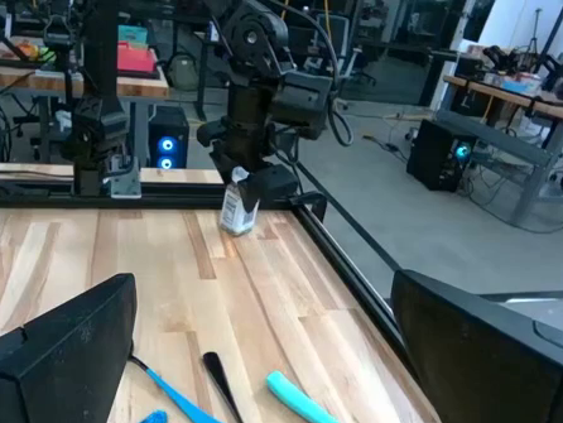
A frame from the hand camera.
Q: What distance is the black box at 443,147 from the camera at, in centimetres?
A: 332.6
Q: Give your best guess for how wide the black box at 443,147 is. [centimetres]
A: 45.2
